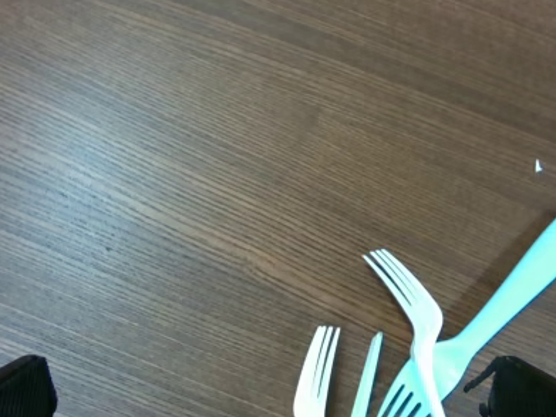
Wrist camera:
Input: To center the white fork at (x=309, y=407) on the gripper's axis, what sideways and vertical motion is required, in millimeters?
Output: right: 18; down: 111
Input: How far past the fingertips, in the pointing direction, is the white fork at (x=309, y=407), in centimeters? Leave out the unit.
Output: 9.0
